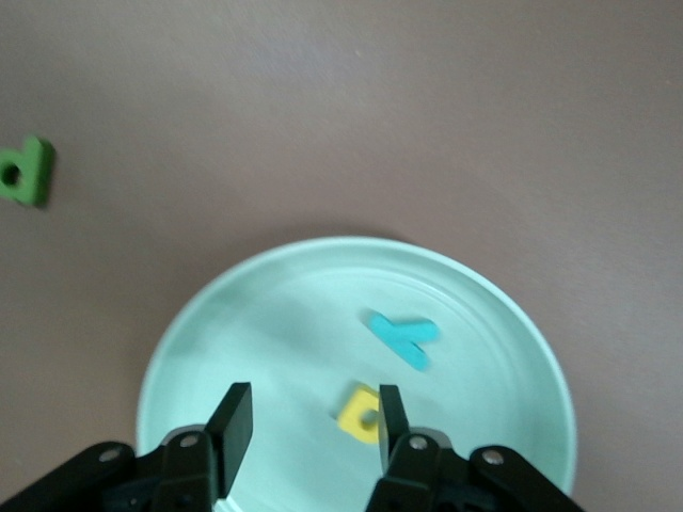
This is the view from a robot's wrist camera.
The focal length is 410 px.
distance between the point at x=105, y=254 and the green plate @ x=320, y=277 - 111 mm.
distance between the point at x=67, y=240 and the point at x=394, y=472 - 197 mm.
distance between the point at x=83, y=66 and the point at x=130, y=454 - 182 mm.
distance between the point at x=470, y=31 and the point at x=221, y=67 - 115 mm.
closest between the point at x=130, y=454 and the green plate @ x=320, y=277 - The point at x=130, y=454.
measured depth of the point at x=394, y=472 - 100 mm.
the point at x=105, y=254 z-depth - 208 mm.
